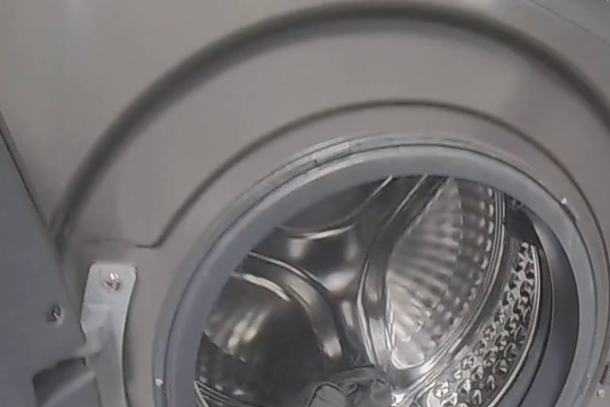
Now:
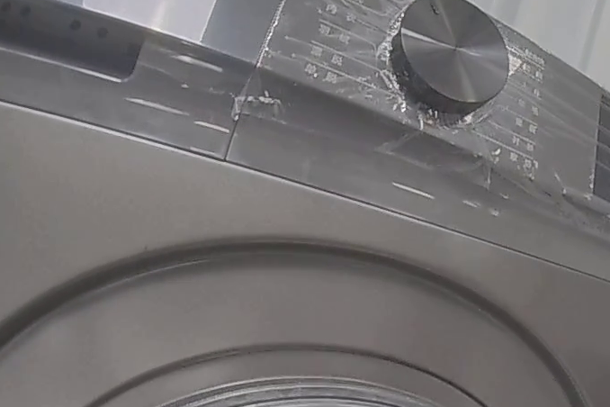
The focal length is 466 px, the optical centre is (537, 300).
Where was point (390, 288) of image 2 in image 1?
[512, 63]
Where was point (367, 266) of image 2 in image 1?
[496, 40]
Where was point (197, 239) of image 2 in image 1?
out of view
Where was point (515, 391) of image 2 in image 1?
[598, 171]
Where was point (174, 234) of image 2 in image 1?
out of view
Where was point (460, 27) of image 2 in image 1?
out of view
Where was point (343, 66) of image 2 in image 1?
out of view
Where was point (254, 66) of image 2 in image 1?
out of view
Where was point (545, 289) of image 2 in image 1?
out of view
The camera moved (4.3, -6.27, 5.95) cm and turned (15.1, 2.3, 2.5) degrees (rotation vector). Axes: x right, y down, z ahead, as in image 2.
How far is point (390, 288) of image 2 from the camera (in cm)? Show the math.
Same point in image 1: (512, 63)
Lens distortion: too large to triangulate
Estimated depth ≈ 22.9 cm
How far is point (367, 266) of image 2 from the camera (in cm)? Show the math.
Same point in image 1: (496, 40)
Lens distortion: too large to triangulate
Estimated depth ≈ 21.9 cm
